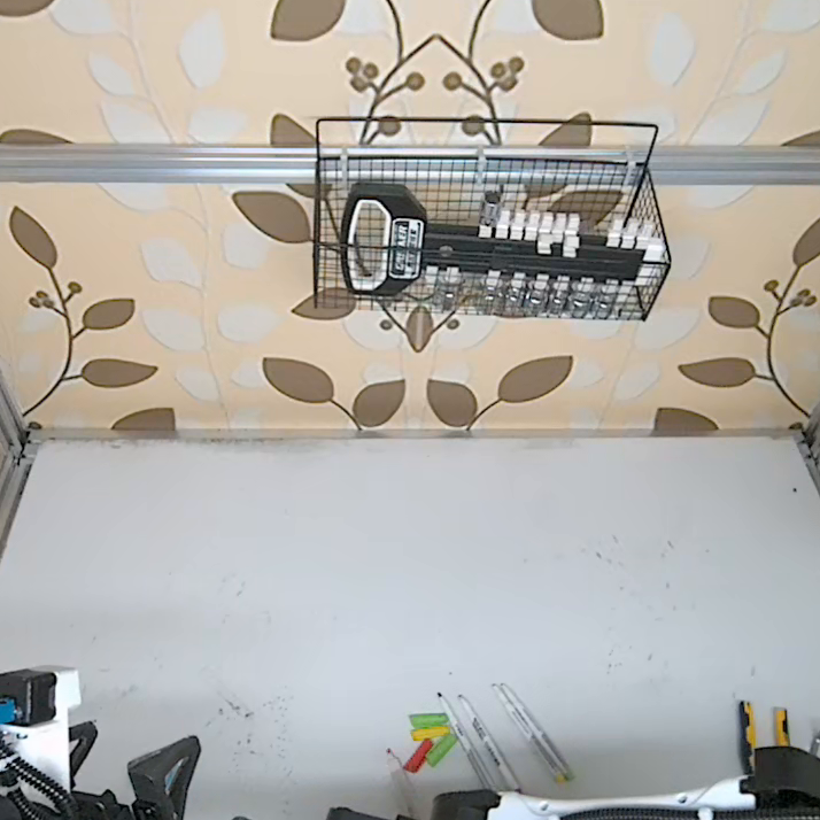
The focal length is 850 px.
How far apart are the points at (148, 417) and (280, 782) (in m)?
0.605
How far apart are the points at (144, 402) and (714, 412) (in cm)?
84.5
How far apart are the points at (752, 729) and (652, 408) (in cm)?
51.2
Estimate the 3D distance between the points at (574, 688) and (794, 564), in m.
0.364
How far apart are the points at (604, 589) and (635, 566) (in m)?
0.051
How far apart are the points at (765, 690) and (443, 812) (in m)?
0.535
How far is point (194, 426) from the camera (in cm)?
128.3
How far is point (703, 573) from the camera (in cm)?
109.6
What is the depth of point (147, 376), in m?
1.207
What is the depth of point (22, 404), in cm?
126.9
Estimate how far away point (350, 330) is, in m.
1.143
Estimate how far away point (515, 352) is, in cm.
116.5
